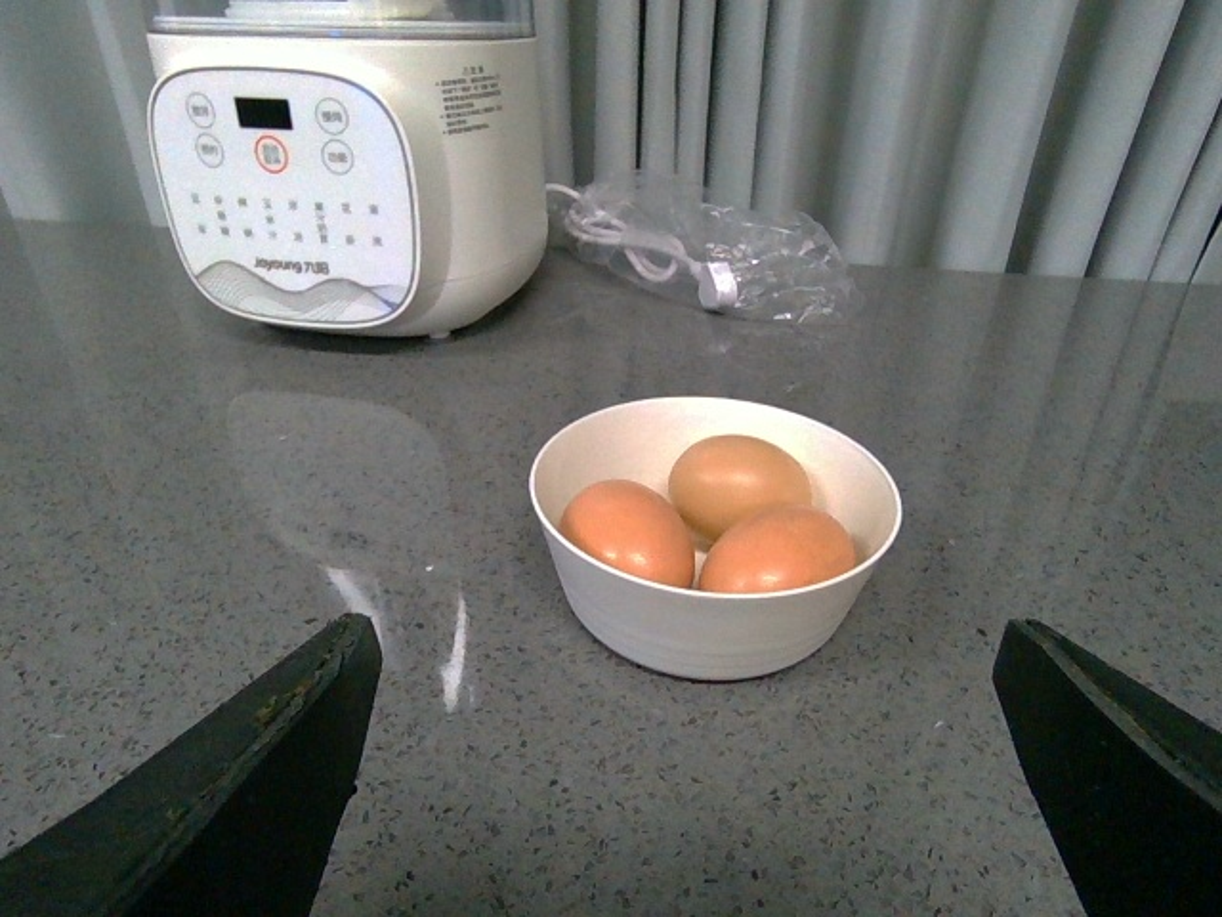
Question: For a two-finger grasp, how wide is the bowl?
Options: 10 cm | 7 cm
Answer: 10 cm

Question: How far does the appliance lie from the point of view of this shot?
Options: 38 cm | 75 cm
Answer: 38 cm

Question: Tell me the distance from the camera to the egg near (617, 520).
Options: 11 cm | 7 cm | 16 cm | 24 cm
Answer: 24 cm

